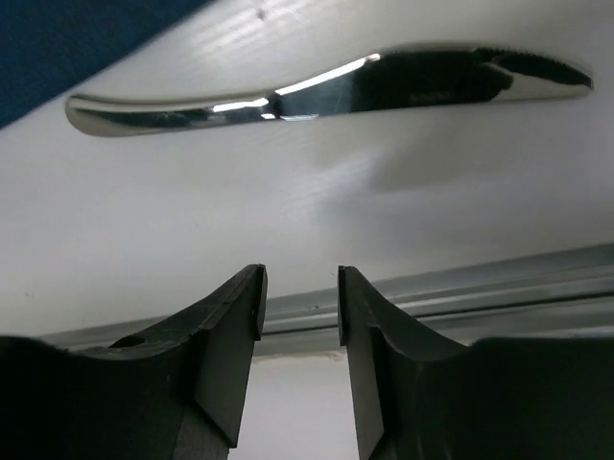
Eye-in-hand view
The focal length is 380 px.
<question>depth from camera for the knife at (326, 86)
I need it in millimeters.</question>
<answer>150 millimeters</answer>
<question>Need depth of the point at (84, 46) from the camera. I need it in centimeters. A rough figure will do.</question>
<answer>16 centimeters</answer>
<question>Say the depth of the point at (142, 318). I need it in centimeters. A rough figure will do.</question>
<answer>28 centimeters</answer>
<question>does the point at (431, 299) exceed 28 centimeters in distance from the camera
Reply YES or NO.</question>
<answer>NO</answer>
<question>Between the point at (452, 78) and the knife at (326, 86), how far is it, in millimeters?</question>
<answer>48 millimeters</answer>
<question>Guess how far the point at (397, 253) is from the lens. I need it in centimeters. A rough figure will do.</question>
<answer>19 centimeters</answer>
